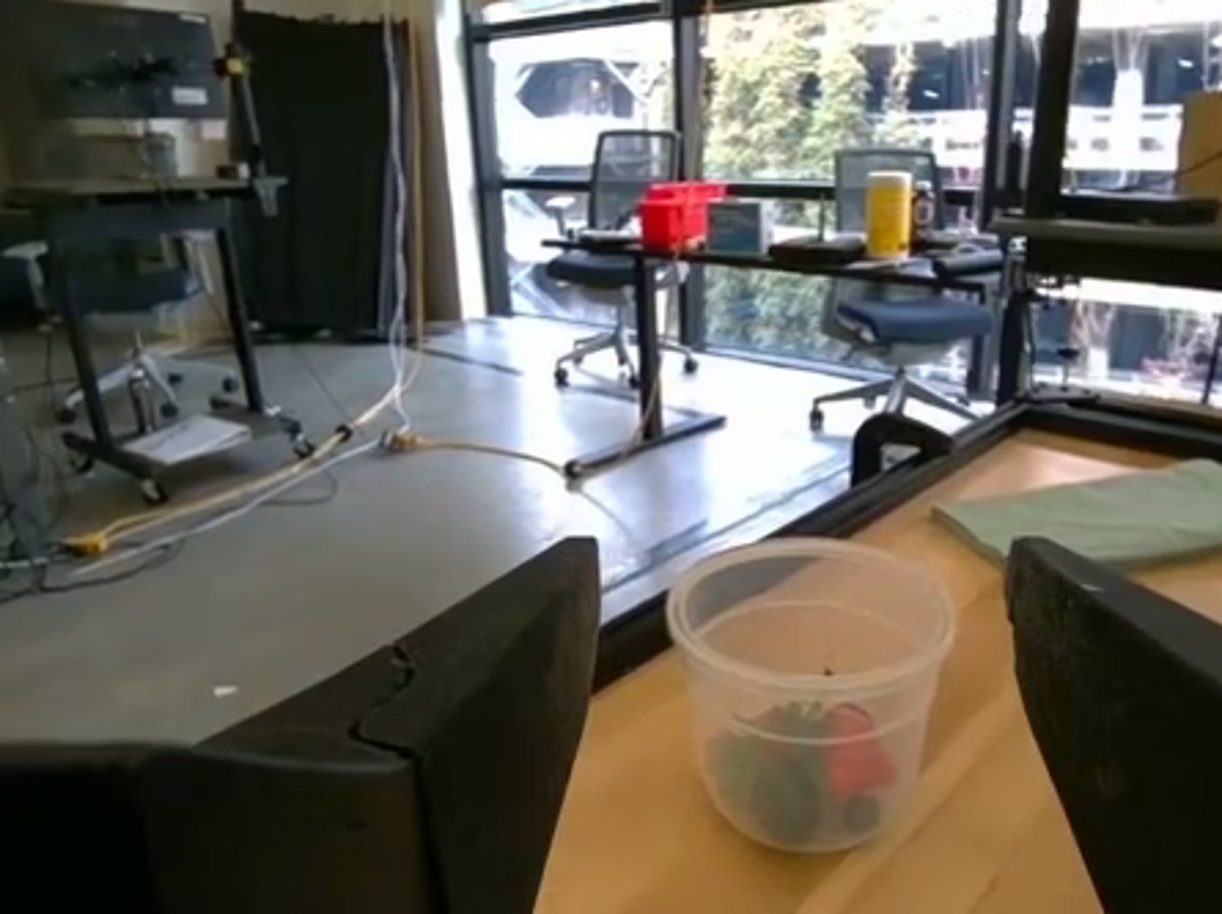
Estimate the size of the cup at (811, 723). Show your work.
Actual span ≈ 12.1 cm
Edges: (811, 542), (811, 852)
Span in pixels = 852 - 542 = 310 px
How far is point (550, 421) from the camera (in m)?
3.482
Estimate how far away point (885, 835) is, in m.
0.336
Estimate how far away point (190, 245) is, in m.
3.619
